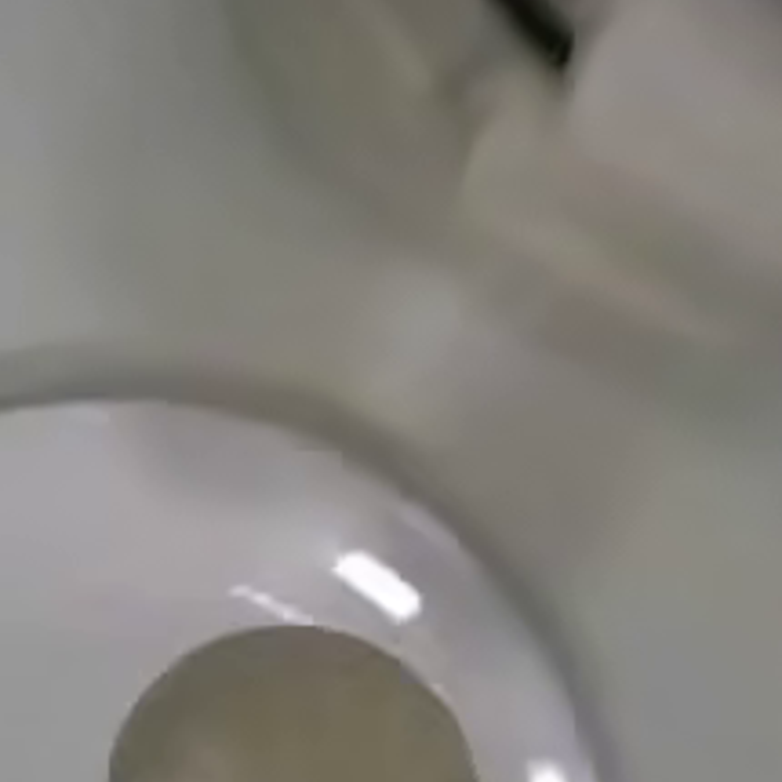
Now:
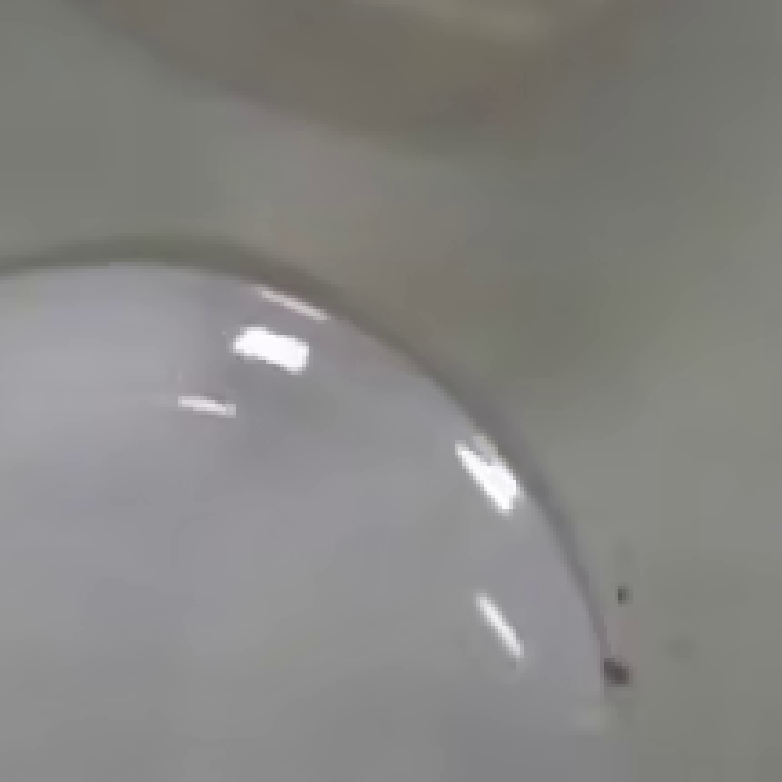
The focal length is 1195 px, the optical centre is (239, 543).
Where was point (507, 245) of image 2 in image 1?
[657, 488]
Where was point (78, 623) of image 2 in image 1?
[103, 754]
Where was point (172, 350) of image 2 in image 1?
[279, 513]
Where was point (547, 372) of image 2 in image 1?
[657, 630]
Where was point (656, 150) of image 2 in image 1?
out of view
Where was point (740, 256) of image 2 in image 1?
out of view
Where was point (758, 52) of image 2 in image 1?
out of view
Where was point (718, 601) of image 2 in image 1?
out of view
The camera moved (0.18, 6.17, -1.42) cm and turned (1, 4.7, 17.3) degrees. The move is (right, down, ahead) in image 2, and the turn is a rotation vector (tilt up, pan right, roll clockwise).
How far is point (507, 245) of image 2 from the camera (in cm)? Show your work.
Same point in image 1: (657, 488)
Lens distortion: small
Corrected for the turn = (657, 488) rotated by (-1, -4.7, -17.3) degrees = (520, 405)
Parallax in y = 405 − 245 = 160 px
Pixels from centre = 405 − 543 = -138 px
Depth = (focal length × move down − pixels from centre × move ahead) / parallax = (1195 × 6.17 − (-138) × (-1.42)) / 160 = (7373.15 − 195.96) / 160 = 7177.19 / 160 = 44.9 cm
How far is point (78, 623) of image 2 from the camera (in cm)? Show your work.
Same point in image 1: (103, 754)
Lens distortion: small
Corrected for the turn = (103, 754) rotated by (-1, -4.7, -17.3) degrees = (77, 824)
Parallax in y = 824 − 623 = 201 px
Pixels from centre = 824 − 543 = 281 px
Depth = (focal length × move down − pixels from centre × move ahead) / parallax = (1195 × 6.17 − 281 × (-1.42)) / 201 = (7373.15 − (-399.02)) / 201 = 7772.17 / 201 = 38.7 cm
